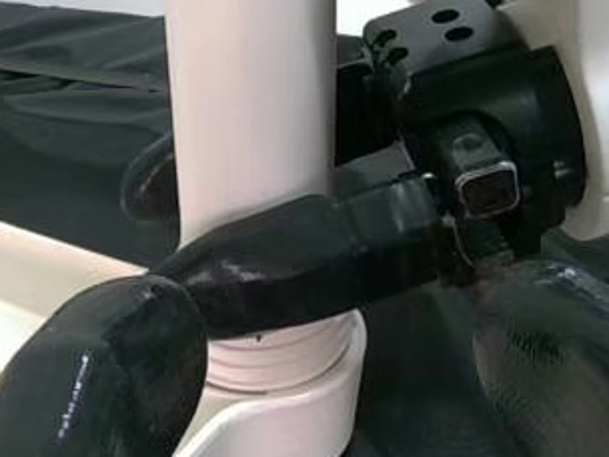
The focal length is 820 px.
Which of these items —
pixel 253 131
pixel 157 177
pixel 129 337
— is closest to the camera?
pixel 129 337

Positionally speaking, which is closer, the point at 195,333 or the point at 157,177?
the point at 195,333

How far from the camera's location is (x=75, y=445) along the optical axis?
63 millimetres

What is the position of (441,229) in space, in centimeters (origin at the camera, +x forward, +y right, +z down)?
(16.4, 2.7, 0.0)

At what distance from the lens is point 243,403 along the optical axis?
191 mm

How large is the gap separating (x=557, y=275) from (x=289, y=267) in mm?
74

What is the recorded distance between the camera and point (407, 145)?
0.180 metres

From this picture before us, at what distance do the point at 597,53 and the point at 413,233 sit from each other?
0.050m

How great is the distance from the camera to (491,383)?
10.0cm

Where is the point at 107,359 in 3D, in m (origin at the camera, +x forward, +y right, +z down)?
(0.074, -0.018, 0.012)

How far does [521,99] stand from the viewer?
0.169 m

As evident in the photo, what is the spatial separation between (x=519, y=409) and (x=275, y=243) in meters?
0.077

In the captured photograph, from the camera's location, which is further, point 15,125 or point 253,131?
point 15,125

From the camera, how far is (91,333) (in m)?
0.078

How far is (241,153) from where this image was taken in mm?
167

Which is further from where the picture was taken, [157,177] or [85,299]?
[157,177]

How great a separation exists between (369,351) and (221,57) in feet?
0.396

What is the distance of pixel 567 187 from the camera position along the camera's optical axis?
0.568ft

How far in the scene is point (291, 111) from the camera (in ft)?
0.541

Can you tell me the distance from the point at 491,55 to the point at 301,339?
0.245 feet

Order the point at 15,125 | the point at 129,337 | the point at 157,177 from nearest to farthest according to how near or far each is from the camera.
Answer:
the point at 129,337 < the point at 157,177 < the point at 15,125

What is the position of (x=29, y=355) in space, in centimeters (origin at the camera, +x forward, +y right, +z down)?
(7.4, -2.6, 1.2)

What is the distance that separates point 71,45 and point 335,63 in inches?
12.40
